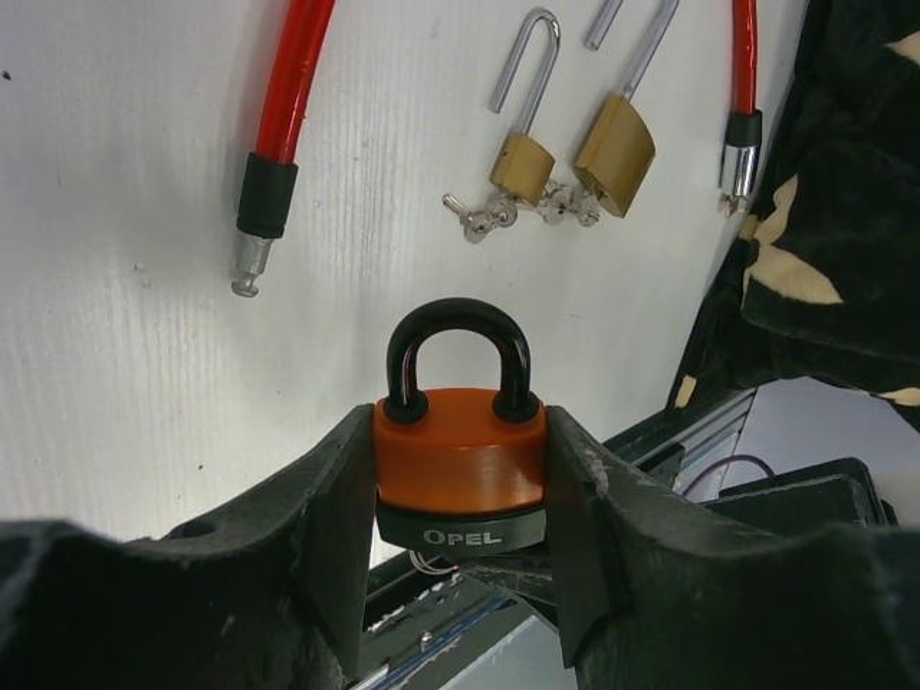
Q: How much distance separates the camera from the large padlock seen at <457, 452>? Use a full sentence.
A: The distance between the lens and the large padlock seen at <457, 452> is 4.8 inches.
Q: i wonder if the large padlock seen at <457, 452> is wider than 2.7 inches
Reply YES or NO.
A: NO.
